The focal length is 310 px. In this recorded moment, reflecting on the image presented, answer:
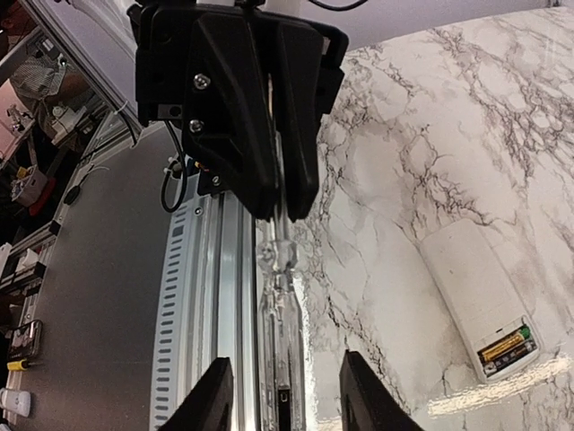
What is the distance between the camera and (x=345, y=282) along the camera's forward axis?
26.6cm

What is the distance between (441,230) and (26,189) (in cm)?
233.0

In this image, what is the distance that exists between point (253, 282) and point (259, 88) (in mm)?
242

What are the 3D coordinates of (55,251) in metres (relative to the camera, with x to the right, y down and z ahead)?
(-0.476, 0.082, 0.532)

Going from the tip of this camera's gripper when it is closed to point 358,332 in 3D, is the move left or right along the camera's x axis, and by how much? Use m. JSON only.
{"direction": "right", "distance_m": 0.062}

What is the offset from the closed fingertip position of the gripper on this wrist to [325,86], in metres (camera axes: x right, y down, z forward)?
(0.021, -0.117, 0.057)

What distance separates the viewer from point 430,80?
1.209 ft

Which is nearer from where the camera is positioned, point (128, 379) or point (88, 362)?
point (128, 379)

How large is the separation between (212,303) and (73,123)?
3.615 ft

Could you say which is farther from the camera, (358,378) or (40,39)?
(40,39)

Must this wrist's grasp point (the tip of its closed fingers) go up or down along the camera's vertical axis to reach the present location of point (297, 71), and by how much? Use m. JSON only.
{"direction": "up", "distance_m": 0.101}

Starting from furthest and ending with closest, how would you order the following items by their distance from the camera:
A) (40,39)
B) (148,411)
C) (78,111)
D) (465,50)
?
(78,111) > (40,39) > (465,50) > (148,411)

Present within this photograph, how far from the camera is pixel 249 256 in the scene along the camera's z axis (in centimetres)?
32.7

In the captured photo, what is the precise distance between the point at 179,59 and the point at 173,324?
0.28m

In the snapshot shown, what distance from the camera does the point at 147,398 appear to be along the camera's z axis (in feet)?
0.89

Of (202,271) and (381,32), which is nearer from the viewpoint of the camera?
(202,271)

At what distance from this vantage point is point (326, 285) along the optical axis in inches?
10.74

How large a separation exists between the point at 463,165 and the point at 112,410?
47.6 cm

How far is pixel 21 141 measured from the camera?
2.36 metres

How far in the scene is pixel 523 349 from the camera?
0.16 meters

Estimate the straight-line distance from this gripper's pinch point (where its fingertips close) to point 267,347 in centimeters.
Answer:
18.0

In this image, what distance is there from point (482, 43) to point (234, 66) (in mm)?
495

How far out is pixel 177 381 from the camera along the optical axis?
271 millimetres

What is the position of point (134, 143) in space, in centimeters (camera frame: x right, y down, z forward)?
(-32.9, -15.7, 63.4)

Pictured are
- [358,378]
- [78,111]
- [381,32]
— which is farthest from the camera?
[78,111]

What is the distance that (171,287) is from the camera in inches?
13.56

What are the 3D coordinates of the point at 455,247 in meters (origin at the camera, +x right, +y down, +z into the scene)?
(0.142, 0.028, 0.223)
